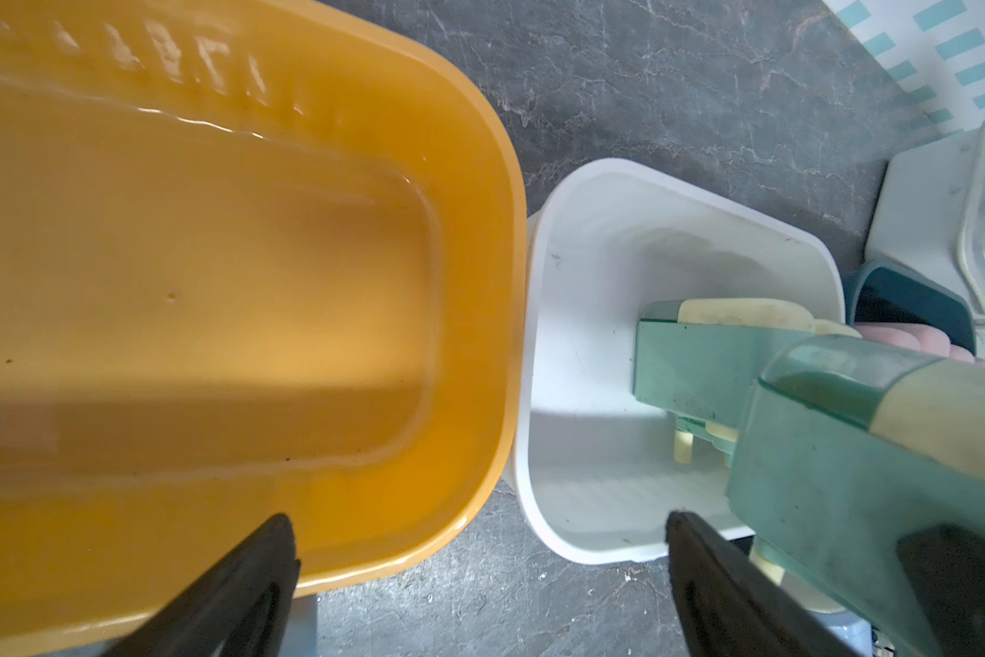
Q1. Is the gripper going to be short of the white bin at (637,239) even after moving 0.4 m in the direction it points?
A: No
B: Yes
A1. A

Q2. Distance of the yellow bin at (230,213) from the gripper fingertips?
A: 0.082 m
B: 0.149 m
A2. B

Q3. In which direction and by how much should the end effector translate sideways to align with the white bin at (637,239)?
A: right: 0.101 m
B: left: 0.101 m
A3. A

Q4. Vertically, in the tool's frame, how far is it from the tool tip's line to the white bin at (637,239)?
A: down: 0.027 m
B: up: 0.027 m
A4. B

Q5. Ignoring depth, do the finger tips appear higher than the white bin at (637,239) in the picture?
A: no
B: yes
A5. A

